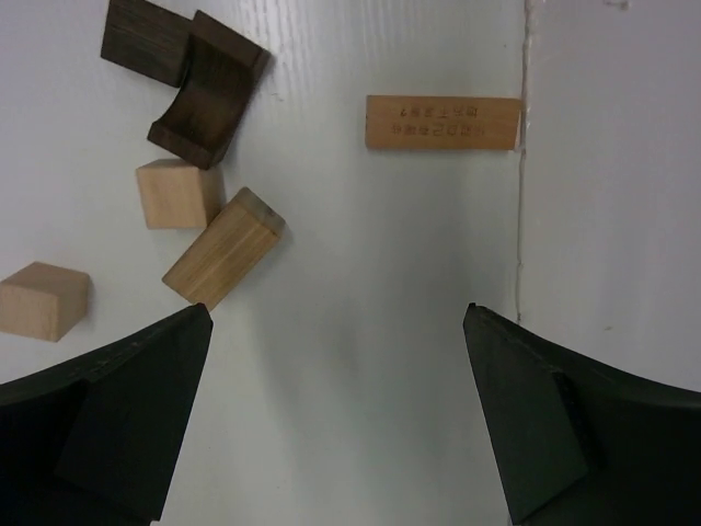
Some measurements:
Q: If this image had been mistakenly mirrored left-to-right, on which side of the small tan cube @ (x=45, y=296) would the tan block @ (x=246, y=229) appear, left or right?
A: Left.
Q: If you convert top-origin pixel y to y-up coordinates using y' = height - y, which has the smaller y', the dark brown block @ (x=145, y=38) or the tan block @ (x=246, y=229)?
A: The tan block.
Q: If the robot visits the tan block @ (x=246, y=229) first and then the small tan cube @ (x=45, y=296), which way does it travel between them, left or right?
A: Left.
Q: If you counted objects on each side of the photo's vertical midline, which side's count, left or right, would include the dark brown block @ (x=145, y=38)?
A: Left.
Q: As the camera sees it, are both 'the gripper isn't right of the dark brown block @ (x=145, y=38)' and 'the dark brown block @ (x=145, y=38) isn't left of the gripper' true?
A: No.
